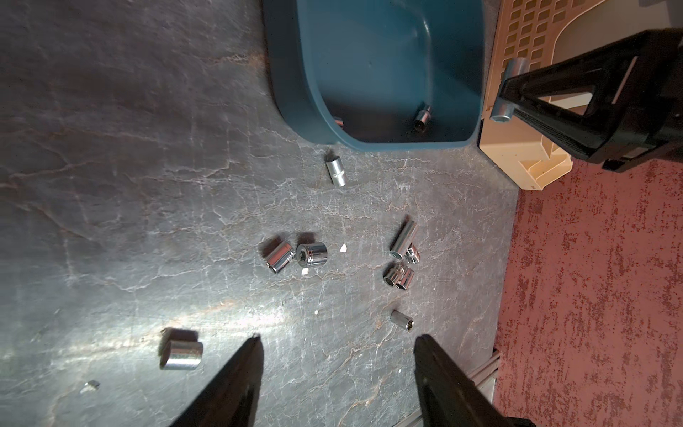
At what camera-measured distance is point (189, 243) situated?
0.519 feet

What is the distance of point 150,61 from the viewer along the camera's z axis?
13.7 centimetres

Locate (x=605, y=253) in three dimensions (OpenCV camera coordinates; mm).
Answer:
(627, 91, 561)

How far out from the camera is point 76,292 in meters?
0.13

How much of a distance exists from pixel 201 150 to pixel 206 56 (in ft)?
0.18

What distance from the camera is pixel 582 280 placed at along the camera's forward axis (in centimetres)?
58.1

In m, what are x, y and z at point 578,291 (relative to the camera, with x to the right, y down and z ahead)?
(0.586, 0.181, 0.585)

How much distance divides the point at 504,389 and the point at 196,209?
88.3cm

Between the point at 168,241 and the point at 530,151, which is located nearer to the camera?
the point at 168,241

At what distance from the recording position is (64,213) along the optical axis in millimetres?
121

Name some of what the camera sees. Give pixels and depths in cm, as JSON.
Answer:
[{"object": "loose sockets", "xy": [312, 255], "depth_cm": 20.1}]

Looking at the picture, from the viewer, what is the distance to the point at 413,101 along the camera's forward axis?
11.62 inches

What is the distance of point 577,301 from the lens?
1.915 ft

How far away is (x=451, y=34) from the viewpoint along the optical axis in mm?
280

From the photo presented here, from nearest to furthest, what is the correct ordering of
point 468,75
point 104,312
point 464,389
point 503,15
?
point 464,389
point 104,312
point 468,75
point 503,15

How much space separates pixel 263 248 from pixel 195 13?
0.497ft

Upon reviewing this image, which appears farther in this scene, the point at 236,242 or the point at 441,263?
the point at 441,263

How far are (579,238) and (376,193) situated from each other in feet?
2.13
